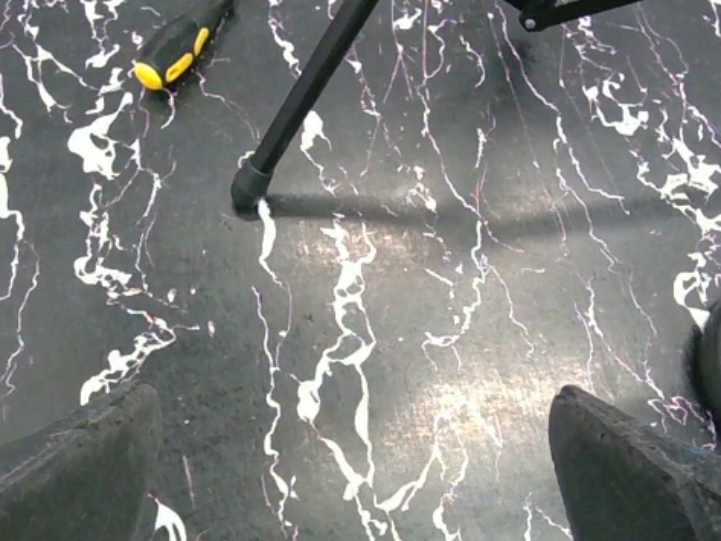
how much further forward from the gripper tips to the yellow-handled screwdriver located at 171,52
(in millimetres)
It's 275 millimetres.
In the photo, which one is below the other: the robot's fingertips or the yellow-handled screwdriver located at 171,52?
In the photo, the robot's fingertips are below the yellow-handled screwdriver located at 171,52.
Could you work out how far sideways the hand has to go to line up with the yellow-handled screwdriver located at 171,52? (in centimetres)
Roughly 10.7 centimetres left for the yellow-handled screwdriver located at 171,52.
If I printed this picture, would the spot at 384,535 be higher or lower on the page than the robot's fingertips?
The spot at 384,535 is lower in the picture.
